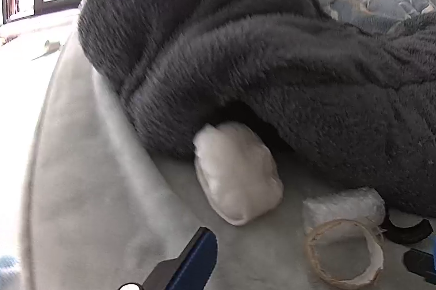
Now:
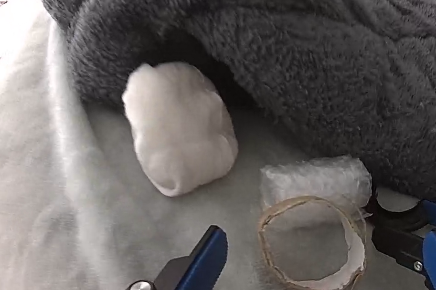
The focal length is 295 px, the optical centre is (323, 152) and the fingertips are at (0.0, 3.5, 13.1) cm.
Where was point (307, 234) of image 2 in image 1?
[340, 247]
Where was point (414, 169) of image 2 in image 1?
[417, 193]
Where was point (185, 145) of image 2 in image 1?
[248, 187]
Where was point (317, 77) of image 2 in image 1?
[342, 133]
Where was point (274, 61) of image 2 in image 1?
[311, 123]
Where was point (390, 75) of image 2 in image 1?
[394, 122]
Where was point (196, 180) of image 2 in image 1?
[256, 212]
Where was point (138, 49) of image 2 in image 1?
[202, 113]
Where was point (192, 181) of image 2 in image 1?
[253, 213]
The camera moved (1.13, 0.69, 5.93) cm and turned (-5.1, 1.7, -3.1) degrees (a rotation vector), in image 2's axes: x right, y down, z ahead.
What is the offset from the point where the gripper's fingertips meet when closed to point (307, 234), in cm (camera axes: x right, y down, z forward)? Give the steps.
Match in image 1: (340, 247)
Lens distortion: small
With the camera's turn undone = (340, 247) rotated by (5.1, -1.7, 3.1) degrees = (327, 219)
Disparity in x = 327 - 307 = 20 px
Pixels from centre = 327 - 323 = 4 px
Depth = (focal length * move right - pixels from centre * move ahead) / disparity = (295 * 1.13 - 4 * 5.93) / 20 = (333.35 - 23.72) / 20 = 309.63 / 20 = 15.5 cm
Right of the camera: about -0.9 cm
Down from the camera: about 4.5 cm
Offset = (right, down, depth) - fingertips = (-0.9, 4.5, 15.5) - (0.0, 3.5, 13.1) = (-0.9, 1.0, 2.4) cm
If I closed now, would that point be between the fingertips? no
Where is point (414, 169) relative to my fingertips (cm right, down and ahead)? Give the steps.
Match in image 1: (417, 193)
Lens distortion: small
With the camera's turn undone = (417, 193) rotated by (5.1, -1.7, 3.1) degrees = (405, 171)
Disparity in x = 405 - 414 = -9 px, too small to triangulate
Depth: about 20.0 cm
Right of the camera: about 6.4 cm
Down from the camera: about 1.2 cm
Offset = (right, down, depth) - fingertips = (6.4, 1.2, 20.0) - (0.0, 3.5, 13.1) = (6.4, -2.3, 6.9) cm
If I closed now, would that point be between the fingertips? no
